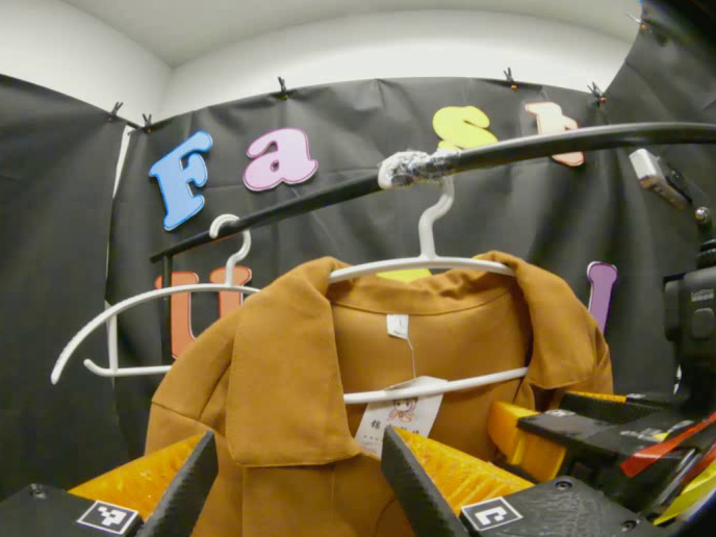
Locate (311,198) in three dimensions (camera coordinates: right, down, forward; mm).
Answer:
(-37, -67, 269)

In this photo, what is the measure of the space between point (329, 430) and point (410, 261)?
0.124 meters

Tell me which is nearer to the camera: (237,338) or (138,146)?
(237,338)

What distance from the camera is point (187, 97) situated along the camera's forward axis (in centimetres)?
144.9

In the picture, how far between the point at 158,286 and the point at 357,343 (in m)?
0.789

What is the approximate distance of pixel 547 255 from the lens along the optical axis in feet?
2.305

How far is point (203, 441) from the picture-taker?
112 millimetres

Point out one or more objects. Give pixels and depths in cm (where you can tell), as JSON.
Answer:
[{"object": "rail", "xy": [572, 145]}, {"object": "jacket", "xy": [303, 493], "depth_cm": 15.8}, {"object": "white hanger", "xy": [429, 263]}]

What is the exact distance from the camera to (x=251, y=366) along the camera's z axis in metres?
0.168

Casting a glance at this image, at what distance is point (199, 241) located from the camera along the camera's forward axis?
1.195 ft

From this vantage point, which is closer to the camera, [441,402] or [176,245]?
[441,402]

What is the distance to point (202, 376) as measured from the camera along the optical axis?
0.568ft

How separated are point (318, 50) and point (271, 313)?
6.016 ft

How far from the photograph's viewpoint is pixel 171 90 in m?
1.489

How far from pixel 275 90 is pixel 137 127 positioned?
513 mm

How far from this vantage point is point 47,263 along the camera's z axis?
58.2cm

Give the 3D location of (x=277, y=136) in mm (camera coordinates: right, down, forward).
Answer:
(-212, -428, 855)

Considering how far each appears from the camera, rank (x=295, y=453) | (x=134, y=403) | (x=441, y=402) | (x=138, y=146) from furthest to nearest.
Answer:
(x=138, y=146), (x=134, y=403), (x=441, y=402), (x=295, y=453)
